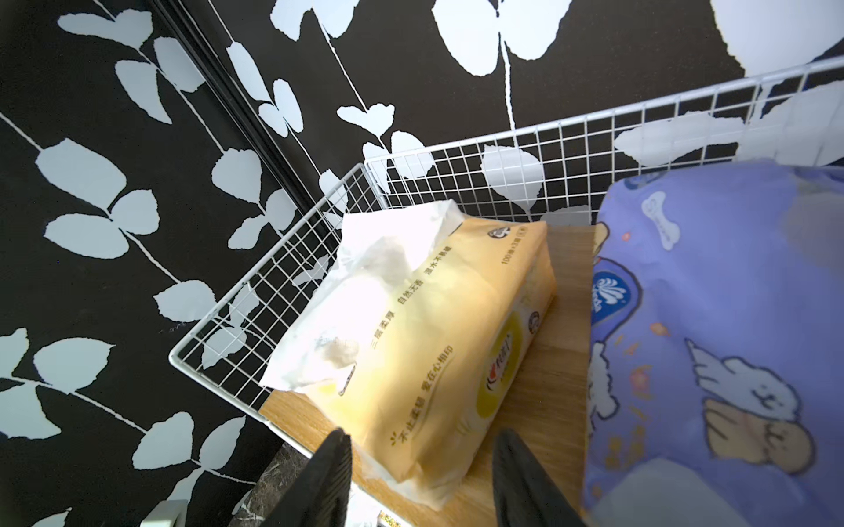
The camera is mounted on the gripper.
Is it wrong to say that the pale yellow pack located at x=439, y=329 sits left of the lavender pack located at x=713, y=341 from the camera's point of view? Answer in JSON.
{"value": "no"}
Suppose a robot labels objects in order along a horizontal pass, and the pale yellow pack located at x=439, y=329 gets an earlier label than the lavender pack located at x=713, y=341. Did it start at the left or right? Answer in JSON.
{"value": "left"}
